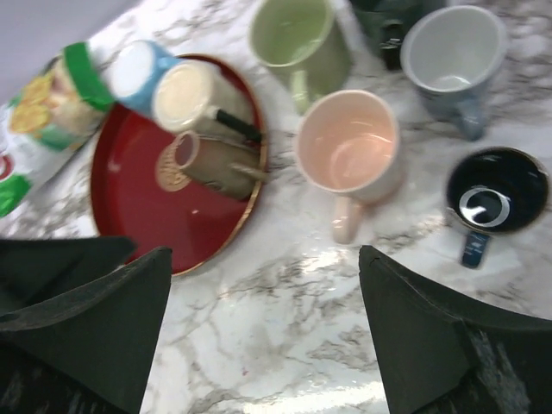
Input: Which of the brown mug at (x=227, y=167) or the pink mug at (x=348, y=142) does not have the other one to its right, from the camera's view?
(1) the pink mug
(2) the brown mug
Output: (1)
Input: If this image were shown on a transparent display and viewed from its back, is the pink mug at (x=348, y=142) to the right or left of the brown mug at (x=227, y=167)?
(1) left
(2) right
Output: (1)
